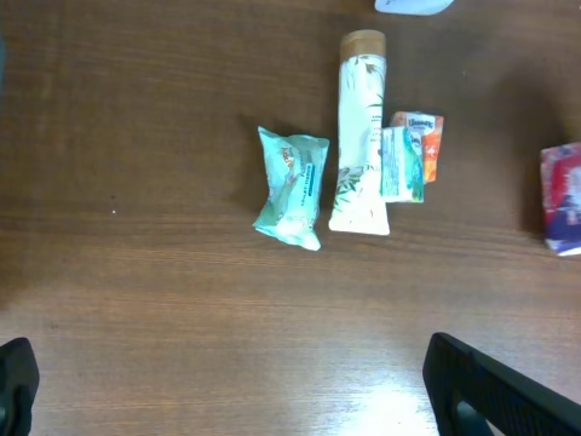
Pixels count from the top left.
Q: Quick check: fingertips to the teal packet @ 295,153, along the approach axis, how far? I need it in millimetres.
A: Around 307 millimetres to go.
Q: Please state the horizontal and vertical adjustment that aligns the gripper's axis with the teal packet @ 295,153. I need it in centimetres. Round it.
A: Shift 6 centimetres right and 4 centimetres down.
